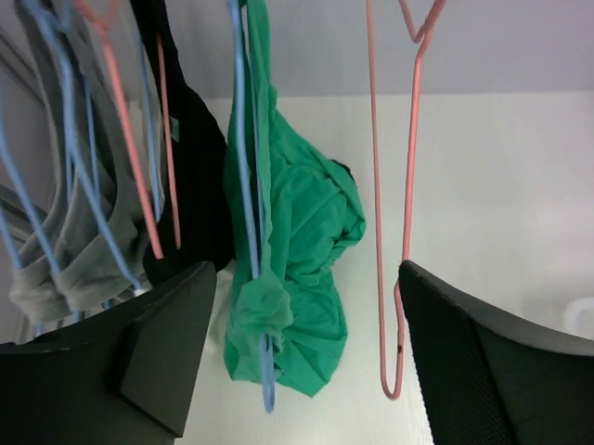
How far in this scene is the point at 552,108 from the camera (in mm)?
701

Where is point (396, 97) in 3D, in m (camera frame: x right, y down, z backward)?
(0.184, -0.244, -0.701)

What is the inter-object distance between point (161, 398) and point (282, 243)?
41.7cm

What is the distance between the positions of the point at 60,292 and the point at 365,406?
0.417m

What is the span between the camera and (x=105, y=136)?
0.342 m

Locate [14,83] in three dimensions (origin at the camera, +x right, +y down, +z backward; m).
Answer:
(-0.444, -0.216, -0.554)

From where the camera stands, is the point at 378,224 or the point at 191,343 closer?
the point at 191,343

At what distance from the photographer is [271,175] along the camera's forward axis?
0.555 m

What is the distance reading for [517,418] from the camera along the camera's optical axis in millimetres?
65

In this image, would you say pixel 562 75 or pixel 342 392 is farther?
pixel 562 75

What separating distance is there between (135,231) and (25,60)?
44.6cm

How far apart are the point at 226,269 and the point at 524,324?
46.7 centimetres

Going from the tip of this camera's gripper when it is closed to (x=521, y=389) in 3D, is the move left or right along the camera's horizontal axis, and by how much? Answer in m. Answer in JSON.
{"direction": "right", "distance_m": 0.037}

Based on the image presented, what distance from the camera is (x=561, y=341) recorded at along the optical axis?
2.67 inches

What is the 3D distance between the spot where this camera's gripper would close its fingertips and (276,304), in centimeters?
7.1

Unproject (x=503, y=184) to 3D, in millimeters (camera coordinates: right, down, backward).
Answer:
(356, -68, -635)

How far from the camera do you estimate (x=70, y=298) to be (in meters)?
0.231

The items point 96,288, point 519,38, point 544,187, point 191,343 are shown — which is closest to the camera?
point 191,343

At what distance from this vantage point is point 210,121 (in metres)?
0.446

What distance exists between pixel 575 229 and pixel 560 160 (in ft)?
0.443

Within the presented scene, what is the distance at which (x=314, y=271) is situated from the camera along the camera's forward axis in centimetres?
51.3

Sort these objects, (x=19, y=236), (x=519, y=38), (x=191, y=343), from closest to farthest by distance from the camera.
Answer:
(x=191, y=343)
(x=19, y=236)
(x=519, y=38)

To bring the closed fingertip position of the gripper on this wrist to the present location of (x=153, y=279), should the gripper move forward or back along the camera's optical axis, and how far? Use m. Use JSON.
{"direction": "forward", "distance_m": 0.096}

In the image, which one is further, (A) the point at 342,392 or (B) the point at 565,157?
(B) the point at 565,157

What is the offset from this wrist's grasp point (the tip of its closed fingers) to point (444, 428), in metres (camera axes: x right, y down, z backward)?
(0.038, 0.037, 0.051)

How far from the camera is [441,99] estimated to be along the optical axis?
702 mm

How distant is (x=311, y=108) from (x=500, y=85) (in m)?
0.370
